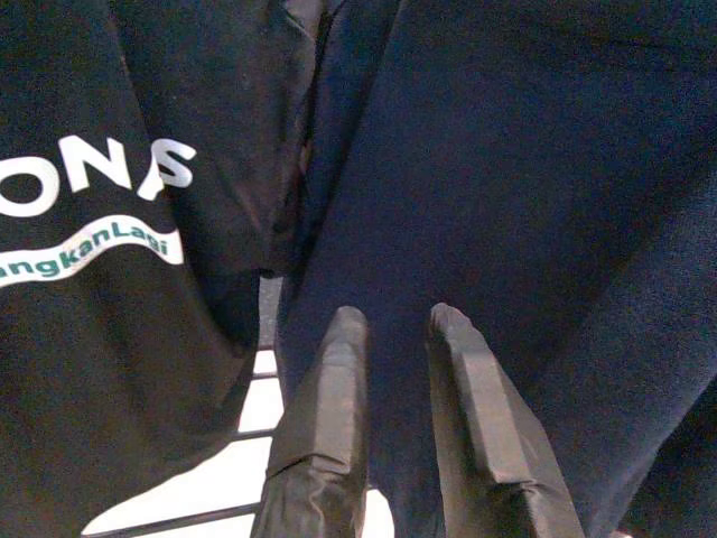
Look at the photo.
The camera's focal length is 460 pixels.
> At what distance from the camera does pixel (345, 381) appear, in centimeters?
around 7.3 centimeters
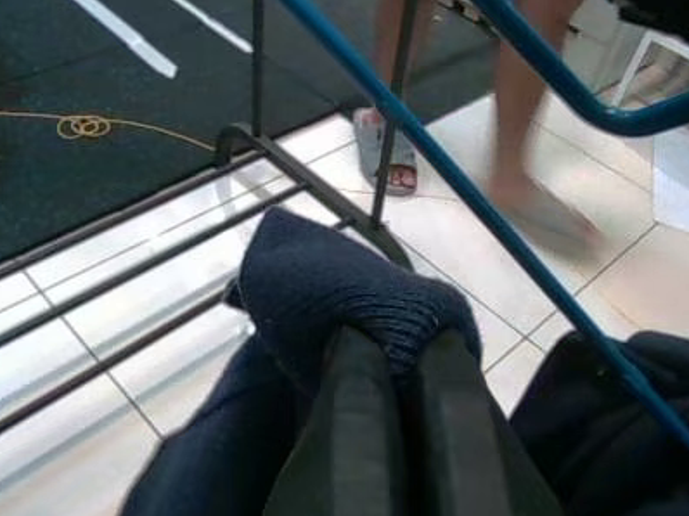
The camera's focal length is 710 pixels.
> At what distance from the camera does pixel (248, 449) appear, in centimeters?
around 12.6 centimeters
